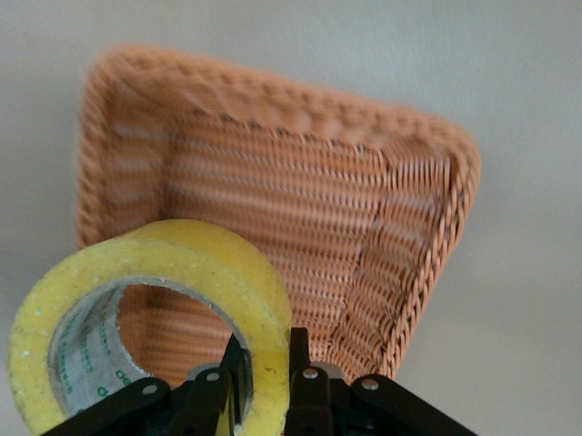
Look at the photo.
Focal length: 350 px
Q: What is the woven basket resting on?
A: The woven basket is on a plain grey surface.
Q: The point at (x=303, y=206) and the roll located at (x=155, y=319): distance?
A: 16 cm.
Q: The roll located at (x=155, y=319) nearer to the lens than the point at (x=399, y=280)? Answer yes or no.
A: No.
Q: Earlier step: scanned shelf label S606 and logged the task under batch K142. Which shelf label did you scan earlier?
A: S606
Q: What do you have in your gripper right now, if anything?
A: A roll of yellow tape
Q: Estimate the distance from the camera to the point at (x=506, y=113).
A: 25 cm.
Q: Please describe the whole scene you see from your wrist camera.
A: A black gripper at the bottom of the view has hold of a roll of yellow tape with a pale inner core printed with green text. Behind it is an empty-looking, rectangular woven basket in an orange-brown colour. The basket sits at an angle on a plain grey surface.
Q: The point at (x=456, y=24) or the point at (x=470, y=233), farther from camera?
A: The point at (x=470, y=233).
